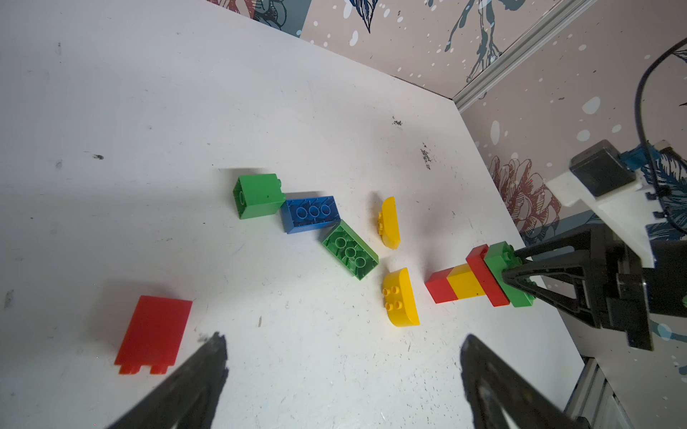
the blue brick at x=310, y=213 left-right offset relative to the gripper: left: 3.6 cm
the blue brick at x=310, y=213 distance along gripper axis: 18.0 cm
the loose red brick at x=154, y=331 or the square green block closer to end-of-arm tool: the loose red brick
the long green brick at x=349, y=249 horizontal offset from tool tip: right: 0.9 cm
forward distance from the gripper tips along the approach axis to the long green brick at x=349, y=249: 17.3 cm
